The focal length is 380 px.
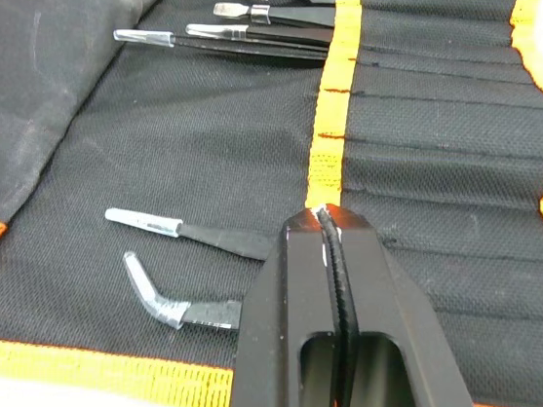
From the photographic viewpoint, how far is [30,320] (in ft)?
0.324

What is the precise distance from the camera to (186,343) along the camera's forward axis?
95 millimetres

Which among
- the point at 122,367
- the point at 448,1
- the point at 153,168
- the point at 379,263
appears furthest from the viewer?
the point at 448,1

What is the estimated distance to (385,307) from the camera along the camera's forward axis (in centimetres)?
6.2

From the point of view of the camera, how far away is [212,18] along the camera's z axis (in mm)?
159

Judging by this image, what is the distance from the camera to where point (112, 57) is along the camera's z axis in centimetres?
15.4

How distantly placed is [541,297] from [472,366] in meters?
0.026

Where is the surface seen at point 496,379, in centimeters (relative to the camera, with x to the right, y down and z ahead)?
(4.9, 3.8, 8.4)

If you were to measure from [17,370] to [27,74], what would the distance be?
0.098 meters

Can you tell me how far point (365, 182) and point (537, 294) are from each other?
5.1cm

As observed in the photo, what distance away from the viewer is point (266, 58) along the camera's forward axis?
5.61 inches

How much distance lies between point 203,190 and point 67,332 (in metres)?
0.050

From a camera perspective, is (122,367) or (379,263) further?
(122,367)

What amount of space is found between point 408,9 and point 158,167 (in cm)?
11.2

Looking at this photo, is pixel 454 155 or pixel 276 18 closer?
pixel 454 155

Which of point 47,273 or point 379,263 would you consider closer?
point 379,263

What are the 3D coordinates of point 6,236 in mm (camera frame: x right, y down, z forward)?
(-76, 9, 113)

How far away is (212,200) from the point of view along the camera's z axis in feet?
0.376

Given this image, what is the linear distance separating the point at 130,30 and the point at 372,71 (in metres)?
0.097

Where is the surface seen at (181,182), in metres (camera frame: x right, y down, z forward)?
(-0.027, -0.006, 0.118)

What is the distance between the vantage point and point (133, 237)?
0.111 metres

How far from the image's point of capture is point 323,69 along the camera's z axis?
0.137 metres

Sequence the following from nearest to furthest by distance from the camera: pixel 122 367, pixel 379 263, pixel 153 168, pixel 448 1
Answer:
pixel 379 263 < pixel 122 367 < pixel 153 168 < pixel 448 1
